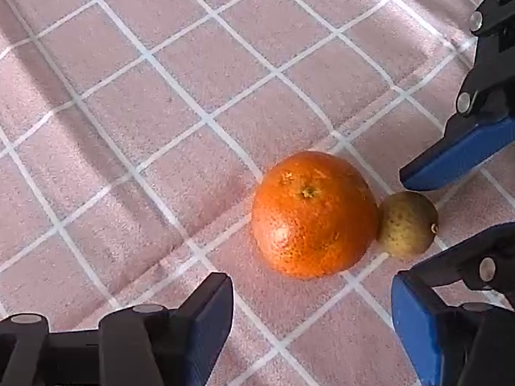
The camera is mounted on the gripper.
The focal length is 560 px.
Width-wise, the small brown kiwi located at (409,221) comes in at 2.2cm.
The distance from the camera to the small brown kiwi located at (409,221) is 20.0cm.
